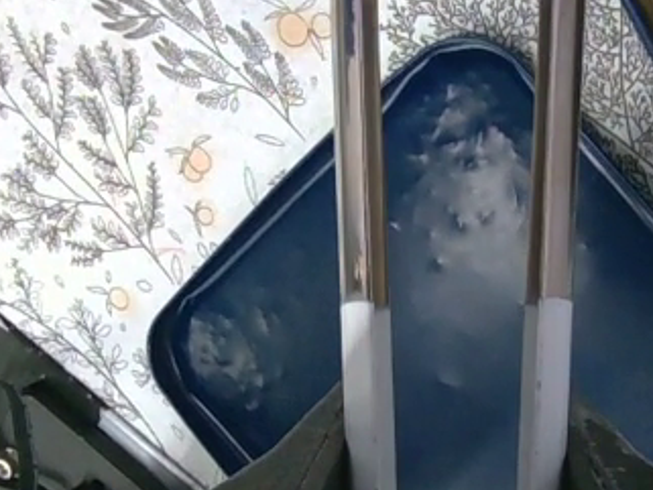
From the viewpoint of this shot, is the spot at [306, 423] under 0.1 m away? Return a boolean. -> False
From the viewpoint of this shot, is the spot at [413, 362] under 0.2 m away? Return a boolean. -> False
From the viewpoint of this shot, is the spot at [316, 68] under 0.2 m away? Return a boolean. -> False
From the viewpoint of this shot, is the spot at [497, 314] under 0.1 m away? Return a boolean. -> False
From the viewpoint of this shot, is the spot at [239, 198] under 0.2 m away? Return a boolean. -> False
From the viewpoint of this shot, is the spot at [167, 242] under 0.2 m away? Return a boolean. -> False
